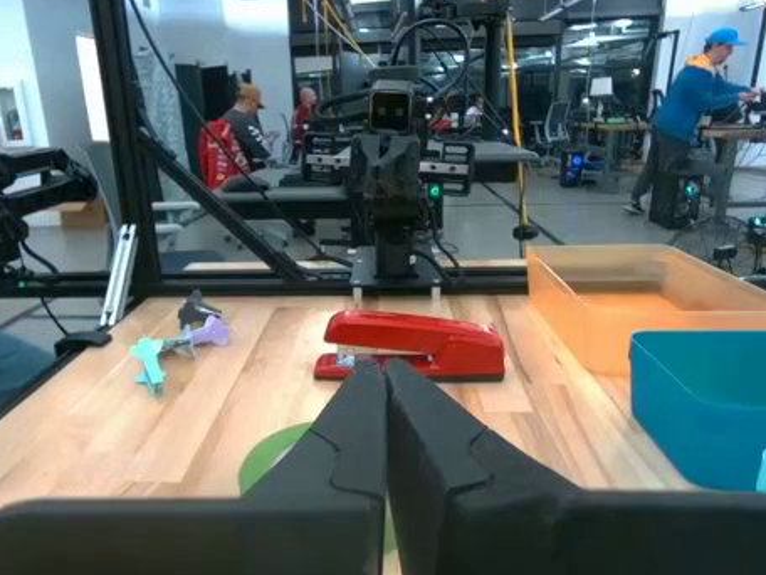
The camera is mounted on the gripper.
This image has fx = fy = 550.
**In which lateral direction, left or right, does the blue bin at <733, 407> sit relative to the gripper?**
Right

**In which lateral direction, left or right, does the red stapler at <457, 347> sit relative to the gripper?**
Right

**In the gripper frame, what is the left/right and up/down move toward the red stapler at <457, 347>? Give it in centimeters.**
10.8 centimeters right; 17.4 centimeters down

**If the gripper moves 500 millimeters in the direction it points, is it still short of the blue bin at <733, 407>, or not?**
No

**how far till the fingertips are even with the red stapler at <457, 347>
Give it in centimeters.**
36.7 centimeters

